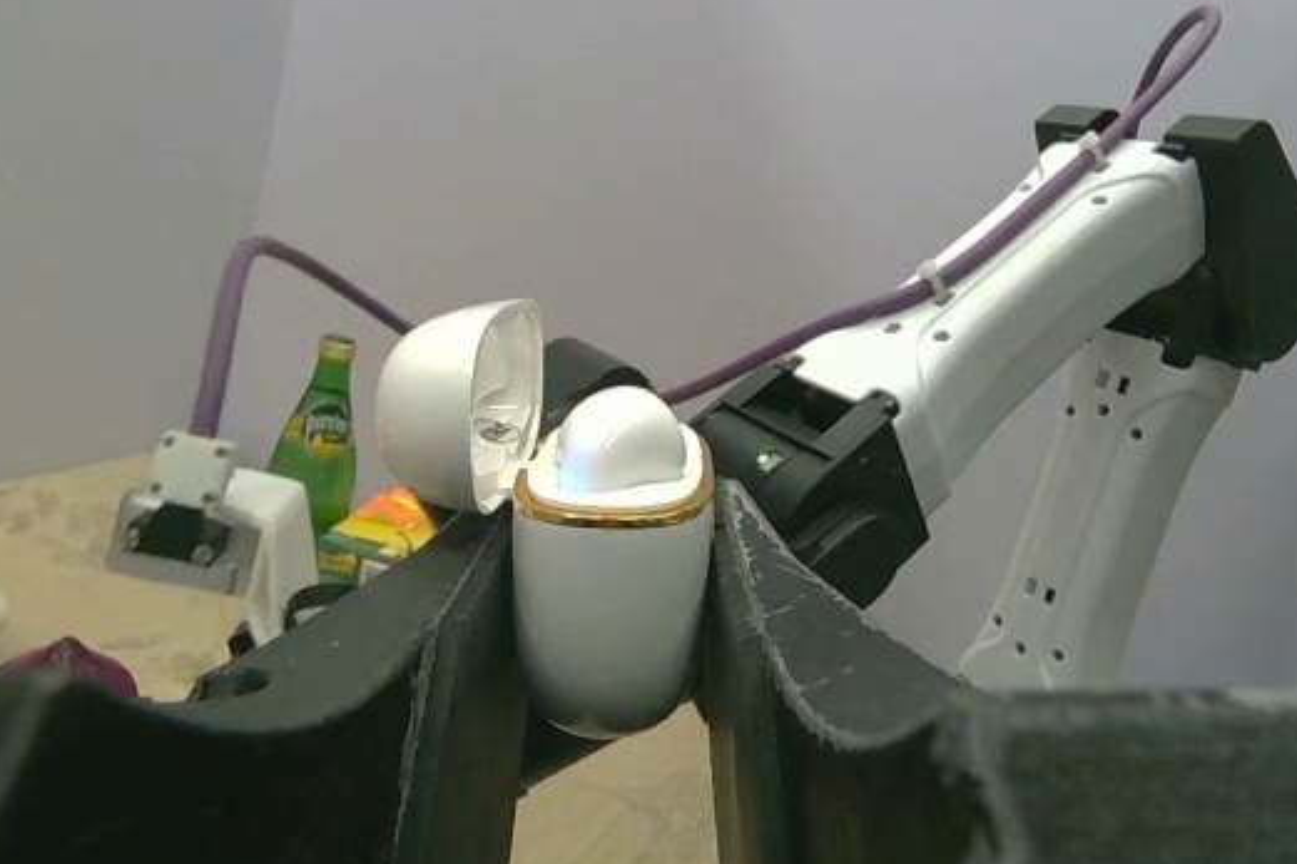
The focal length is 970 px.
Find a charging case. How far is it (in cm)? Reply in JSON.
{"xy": [611, 499], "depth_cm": 10.3}
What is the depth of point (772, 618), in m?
0.091
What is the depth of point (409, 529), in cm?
76.8
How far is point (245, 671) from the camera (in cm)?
7.7
